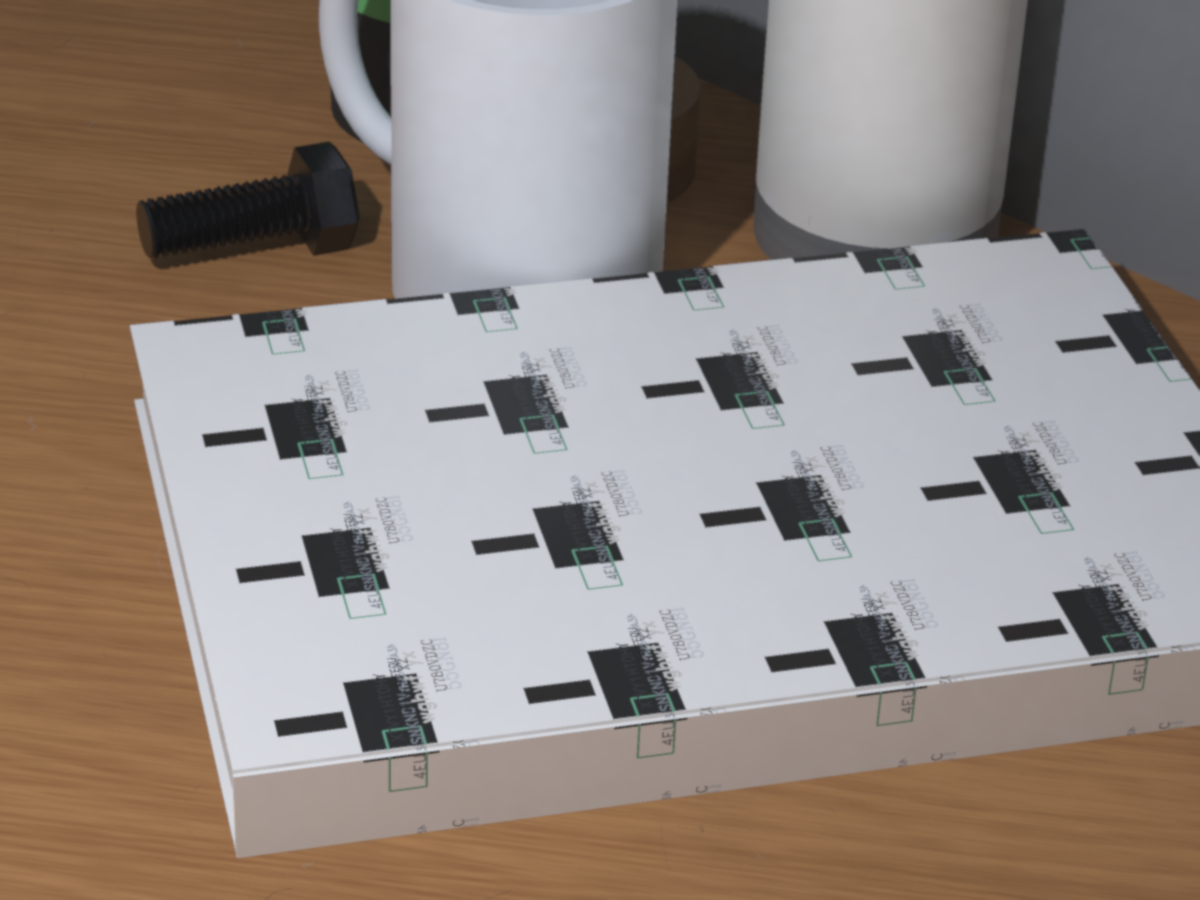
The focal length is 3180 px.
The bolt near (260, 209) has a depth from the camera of 819 millimeters.
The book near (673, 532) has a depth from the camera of 700 millimeters.
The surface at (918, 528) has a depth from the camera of 704 millimeters.
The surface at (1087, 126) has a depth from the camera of 830 millimeters.
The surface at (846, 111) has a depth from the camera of 797 millimeters.
